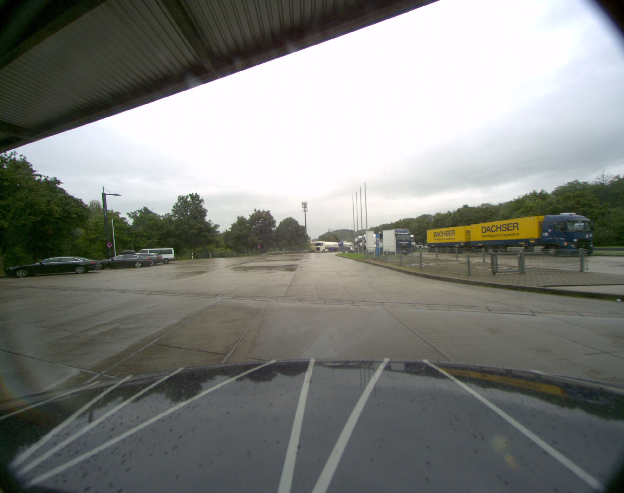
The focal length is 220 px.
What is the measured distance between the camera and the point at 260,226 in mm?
57516

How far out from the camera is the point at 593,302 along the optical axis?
217 inches

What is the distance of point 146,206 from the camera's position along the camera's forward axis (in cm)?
7538

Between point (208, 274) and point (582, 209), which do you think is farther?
point (582, 209)

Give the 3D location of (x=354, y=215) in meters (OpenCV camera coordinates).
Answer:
(6.97, -5.60, 36.71)

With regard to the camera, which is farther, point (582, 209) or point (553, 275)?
point (582, 209)

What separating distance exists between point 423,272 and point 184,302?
34.7 ft

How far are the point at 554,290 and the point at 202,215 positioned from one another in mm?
48287

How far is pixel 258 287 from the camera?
918cm

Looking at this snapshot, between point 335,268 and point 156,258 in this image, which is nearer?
point 335,268

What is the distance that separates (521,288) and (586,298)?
1451mm

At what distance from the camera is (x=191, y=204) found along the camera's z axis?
43.7 m

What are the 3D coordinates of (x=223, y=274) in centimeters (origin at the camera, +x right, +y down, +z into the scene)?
(-590, 169, 1447)

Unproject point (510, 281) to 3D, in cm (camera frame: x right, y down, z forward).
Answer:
(722, 120, 804)

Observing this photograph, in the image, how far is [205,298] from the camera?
7.54 m

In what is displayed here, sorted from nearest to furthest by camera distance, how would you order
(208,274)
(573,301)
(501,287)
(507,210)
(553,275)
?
(573,301)
(501,287)
(553,275)
(208,274)
(507,210)

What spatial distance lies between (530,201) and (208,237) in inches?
2321

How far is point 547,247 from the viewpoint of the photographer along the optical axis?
69.2 feet

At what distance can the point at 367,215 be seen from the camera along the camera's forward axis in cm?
2910

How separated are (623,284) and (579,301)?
331 cm

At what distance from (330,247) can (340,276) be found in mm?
62868

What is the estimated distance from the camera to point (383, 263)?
651 inches

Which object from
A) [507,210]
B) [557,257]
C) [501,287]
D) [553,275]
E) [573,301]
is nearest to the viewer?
[573,301]
